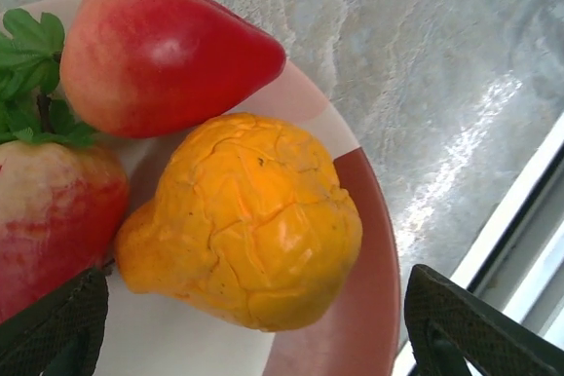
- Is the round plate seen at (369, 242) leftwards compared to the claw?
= no
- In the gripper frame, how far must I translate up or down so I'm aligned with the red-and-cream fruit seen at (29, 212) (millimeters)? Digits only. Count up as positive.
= 9
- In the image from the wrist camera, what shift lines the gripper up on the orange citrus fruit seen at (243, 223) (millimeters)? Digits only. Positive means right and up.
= -3, 13
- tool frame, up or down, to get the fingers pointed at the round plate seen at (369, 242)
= down
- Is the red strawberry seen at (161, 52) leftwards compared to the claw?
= yes
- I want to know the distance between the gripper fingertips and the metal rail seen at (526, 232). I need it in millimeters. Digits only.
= 128
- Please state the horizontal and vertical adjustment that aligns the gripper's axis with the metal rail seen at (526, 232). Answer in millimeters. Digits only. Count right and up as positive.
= 112, -27
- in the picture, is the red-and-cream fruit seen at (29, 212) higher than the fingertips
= yes
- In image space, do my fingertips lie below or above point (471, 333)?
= above
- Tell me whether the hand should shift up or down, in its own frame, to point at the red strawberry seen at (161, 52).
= up
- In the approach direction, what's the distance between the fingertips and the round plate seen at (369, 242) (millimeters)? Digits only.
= 53
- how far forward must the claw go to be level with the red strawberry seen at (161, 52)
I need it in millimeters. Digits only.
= 40
